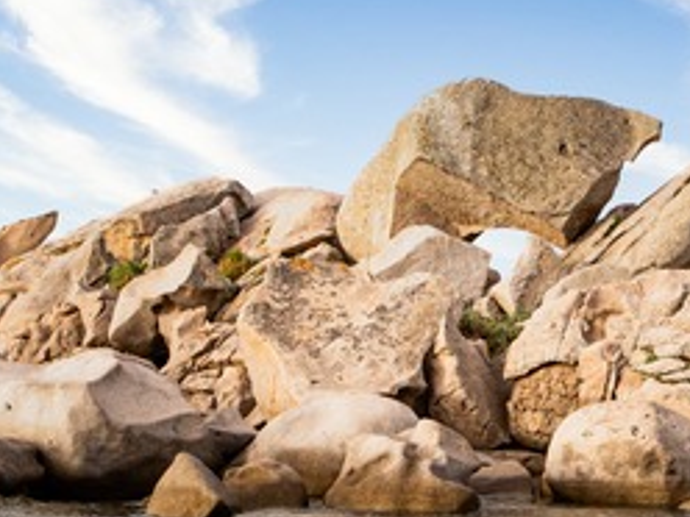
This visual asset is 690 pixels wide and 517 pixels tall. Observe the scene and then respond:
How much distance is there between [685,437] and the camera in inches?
1107

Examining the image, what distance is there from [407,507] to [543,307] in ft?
35.8

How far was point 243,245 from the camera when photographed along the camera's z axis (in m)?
53.2

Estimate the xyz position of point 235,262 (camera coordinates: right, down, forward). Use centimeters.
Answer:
(-343, 16, 4783)

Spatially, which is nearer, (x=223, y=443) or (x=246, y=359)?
(x=223, y=443)

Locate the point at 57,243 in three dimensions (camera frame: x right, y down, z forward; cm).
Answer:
(-1055, -50, 5660)

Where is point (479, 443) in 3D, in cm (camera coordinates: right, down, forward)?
(322, 442, 3486)

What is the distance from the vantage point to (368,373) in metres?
35.0

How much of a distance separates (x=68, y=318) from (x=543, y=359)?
60.9 feet

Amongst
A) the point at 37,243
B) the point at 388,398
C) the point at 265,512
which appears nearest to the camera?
the point at 265,512

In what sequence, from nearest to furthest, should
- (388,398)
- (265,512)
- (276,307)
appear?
(265,512), (388,398), (276,307)

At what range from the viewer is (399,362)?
35.1m

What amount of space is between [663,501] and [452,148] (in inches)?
870

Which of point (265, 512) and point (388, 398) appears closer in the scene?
point (265, 512)

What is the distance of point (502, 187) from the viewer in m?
47.0

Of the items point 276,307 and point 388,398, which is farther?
point 276,307

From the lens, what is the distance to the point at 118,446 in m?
28.6

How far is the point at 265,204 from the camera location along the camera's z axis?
5703cm

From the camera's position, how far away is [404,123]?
49.1 meters

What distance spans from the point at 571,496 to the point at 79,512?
363 inches

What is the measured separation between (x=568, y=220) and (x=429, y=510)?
71.1 ft

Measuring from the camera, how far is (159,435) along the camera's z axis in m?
29.2

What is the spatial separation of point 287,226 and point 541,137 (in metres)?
10.4
